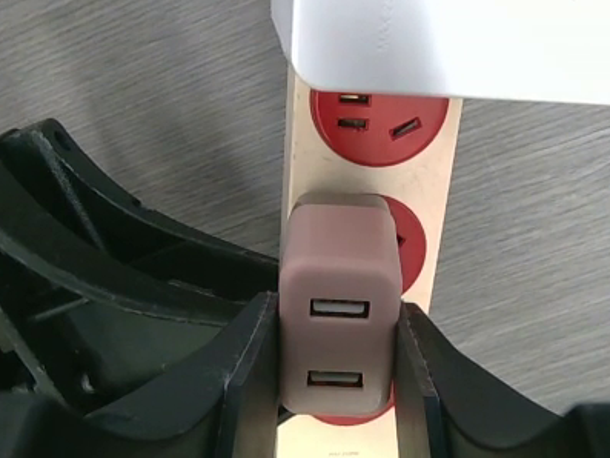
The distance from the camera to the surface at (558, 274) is 25.4 cm.
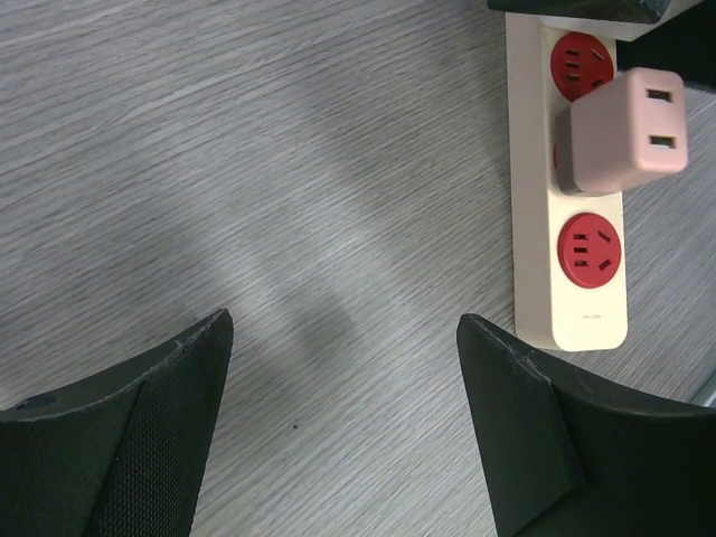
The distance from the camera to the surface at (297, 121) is 18.6 cm.
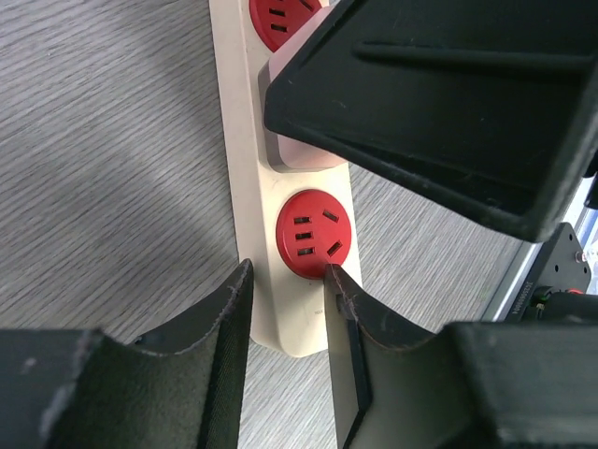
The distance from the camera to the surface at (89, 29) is 13.6 cm.
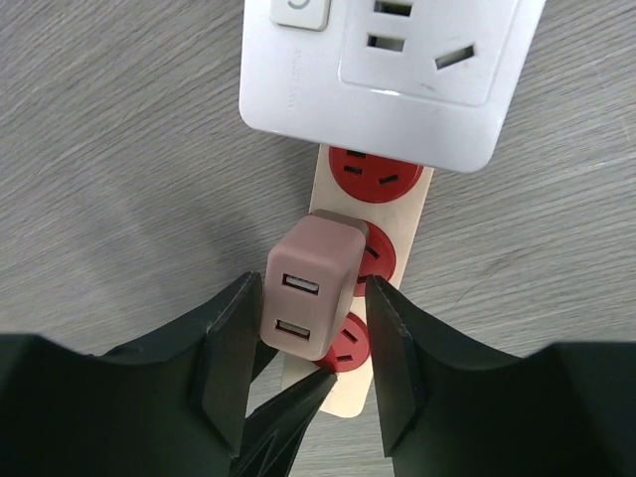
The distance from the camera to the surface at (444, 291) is 19.4 cm.
